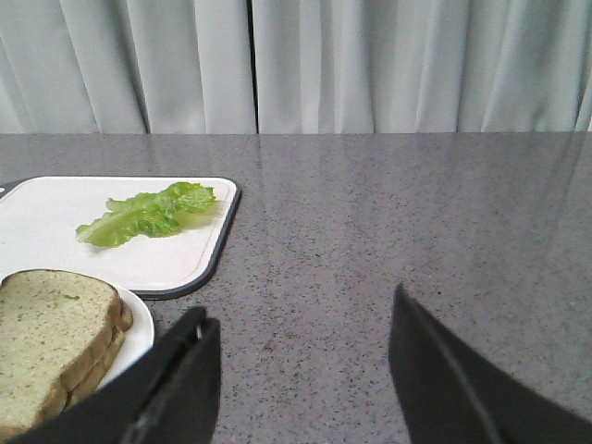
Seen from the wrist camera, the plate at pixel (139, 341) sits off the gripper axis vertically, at 15.4 centimetres down.
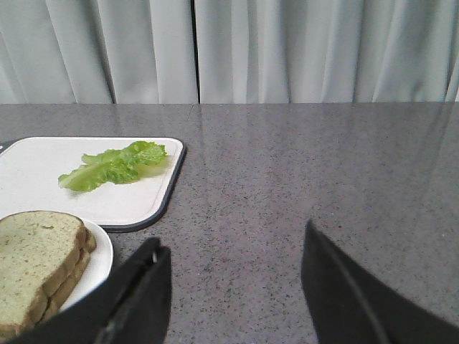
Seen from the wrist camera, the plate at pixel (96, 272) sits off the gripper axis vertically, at 15.9 centimetres down.
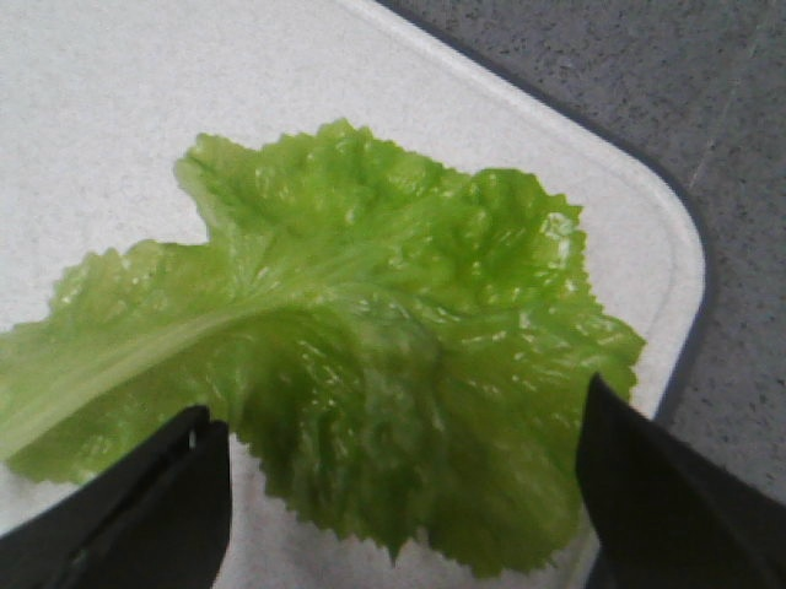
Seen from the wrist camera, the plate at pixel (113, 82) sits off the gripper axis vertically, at 6.2 centimetres up.
